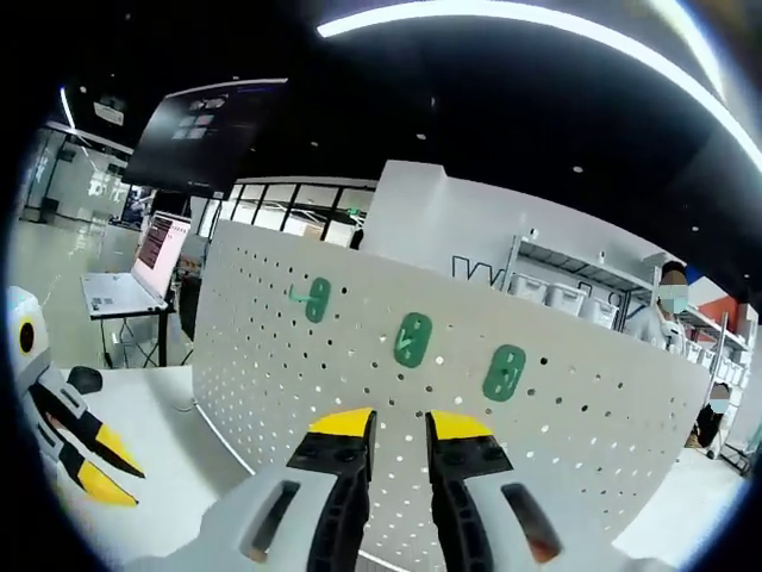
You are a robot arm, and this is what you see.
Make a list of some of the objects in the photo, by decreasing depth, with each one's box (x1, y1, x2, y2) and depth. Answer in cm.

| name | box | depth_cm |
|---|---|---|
| metal shelf rack | [500, 235, 660, 331] | 212.9 |
| white storage bin | [508, 273, 548, 304] | 188.0 |
| white storage bin | [545, 284, 586, 316] | 171.1 |
| white storage bin | [580, 298, 619, 329] | 157.8 |
| white pegboard | [193, 222, 708, 570] | 25.1 |

